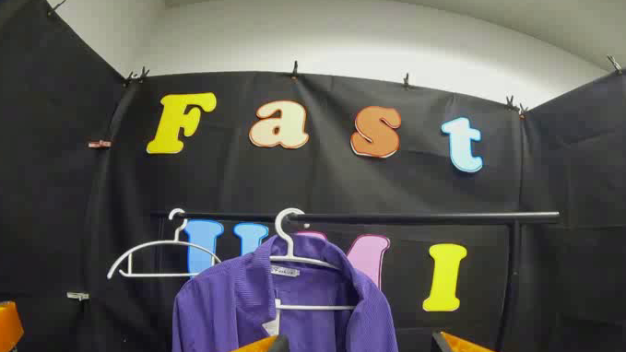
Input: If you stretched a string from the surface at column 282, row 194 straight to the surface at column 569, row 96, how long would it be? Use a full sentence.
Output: Between the surface at column 282, row 194 and the surface at column 569, row 96, the distance is 53.1 inches.
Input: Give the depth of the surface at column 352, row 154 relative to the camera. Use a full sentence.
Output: From where the picture was taken, the surface at column 352, row 154 is about 43.9 inches away.
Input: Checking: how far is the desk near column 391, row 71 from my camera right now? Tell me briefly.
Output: This photo doesn't show any desk.
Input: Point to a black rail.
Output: column 412, row 217
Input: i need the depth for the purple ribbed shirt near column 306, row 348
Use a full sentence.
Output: From the lens, the purple ribbed shirt near column 306, row 348 is about 17.9 inches away.
